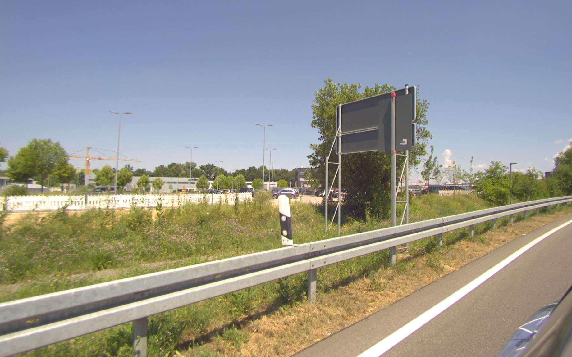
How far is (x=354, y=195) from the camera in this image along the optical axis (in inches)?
705

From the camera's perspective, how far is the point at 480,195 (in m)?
32.8

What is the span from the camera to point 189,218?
41.0 ft

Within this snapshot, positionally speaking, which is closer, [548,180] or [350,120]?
[350,120]

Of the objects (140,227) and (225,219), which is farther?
(225,219)

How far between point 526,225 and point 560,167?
54.5 meters

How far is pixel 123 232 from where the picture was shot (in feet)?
35.1

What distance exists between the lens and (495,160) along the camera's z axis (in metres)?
33.6

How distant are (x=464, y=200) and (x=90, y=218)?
28787 millimetres

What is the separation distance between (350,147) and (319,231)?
769cm

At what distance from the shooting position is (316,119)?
63.7 feet

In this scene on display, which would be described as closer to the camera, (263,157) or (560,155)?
(263,157)

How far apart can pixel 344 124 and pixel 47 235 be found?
949 cm

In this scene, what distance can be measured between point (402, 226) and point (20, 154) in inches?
2875

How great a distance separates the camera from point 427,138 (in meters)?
17.0

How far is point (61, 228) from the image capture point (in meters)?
9.66

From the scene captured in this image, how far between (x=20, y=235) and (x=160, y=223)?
13.3ft

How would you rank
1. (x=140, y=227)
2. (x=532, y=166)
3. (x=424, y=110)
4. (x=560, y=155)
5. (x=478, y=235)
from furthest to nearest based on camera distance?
(x=560, y=155) > (x=532, y=166) > (x=424, y=110) > (x=140, y=227) > (x=478, y=235)

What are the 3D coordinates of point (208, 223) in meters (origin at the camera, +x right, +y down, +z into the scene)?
(-3.19, 1.80, 12.59)

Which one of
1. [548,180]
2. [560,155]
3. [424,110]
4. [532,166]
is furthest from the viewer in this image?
[560,155]

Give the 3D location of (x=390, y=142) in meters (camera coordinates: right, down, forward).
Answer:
(1.80, -0.60, 5.32)

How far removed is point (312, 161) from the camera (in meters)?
18.2

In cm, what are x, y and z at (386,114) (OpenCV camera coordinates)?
(177, -108, 541)
